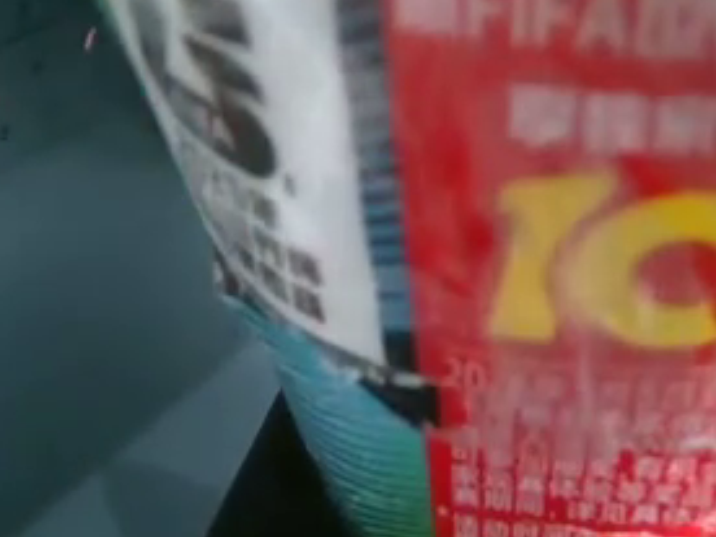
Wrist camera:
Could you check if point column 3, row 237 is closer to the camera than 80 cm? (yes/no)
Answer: Yes
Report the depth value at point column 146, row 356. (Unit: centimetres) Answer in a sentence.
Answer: Judging by eye, point column 146, row 356 is 33.6 cm from the camera.
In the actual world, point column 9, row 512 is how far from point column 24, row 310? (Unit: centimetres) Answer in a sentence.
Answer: Taking depth into account, point column 9, row 512 and point column 24, row 310 are 8.5 cm apart.
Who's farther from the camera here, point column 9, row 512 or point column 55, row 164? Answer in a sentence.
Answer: Given point column 9, row 512 and point column 55, row 164, the farther one from the lens is point column 55, row 164.
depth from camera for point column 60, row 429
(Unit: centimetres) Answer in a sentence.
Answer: The camera is separated from point column 60, row 429 by 31.4 cm.
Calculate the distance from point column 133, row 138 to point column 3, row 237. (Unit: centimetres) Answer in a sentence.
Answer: The distance from point column 133, row 138 to point column 3, row 237 is 7.6 cm.
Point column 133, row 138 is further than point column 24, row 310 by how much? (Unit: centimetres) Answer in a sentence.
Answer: Seen from the camera, point column 133, row 138 lies further off than point column 24, row 310 by about 6.6 cm.
